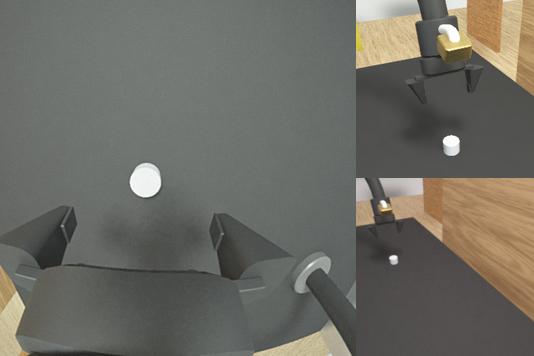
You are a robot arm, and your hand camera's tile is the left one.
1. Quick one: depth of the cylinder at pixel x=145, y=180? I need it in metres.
0.214 metres
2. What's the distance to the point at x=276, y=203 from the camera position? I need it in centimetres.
26.7 centimetres
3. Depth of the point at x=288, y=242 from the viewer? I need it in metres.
0.291 metres
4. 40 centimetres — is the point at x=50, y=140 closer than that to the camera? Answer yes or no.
yes
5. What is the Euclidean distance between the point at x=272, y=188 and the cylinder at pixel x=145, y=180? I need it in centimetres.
17.1 centimetres
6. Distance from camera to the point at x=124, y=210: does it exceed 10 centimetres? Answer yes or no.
yes
